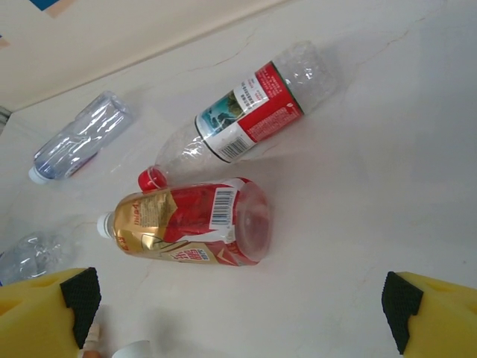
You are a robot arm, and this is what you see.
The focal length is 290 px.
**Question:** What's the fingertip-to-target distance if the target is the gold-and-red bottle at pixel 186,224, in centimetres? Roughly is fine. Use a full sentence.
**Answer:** The distance from the fingertips to the gold-and-red bottle at pixel 186,224 is 15 centimeters.

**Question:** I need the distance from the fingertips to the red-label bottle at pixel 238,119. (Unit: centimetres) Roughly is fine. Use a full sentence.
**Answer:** The red-label bottle at pixel 238,119 is located 19 centimeters from the end effector's fingertips.

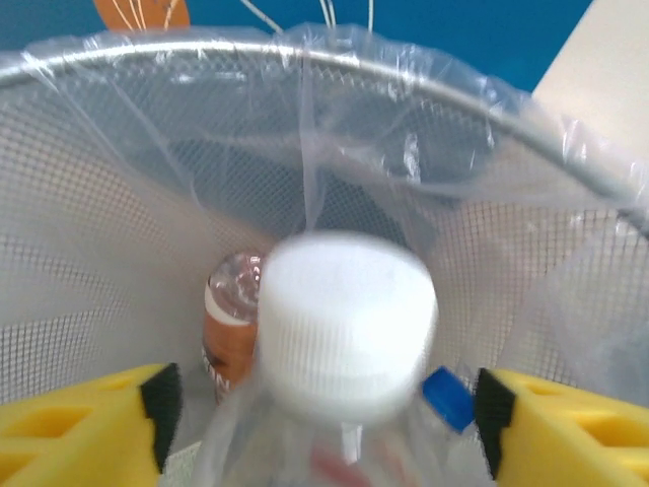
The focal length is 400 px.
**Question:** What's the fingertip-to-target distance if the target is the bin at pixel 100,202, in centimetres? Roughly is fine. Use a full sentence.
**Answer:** The distance from the fingertips to the bin at pixel 100,202 is 12 centimeters.

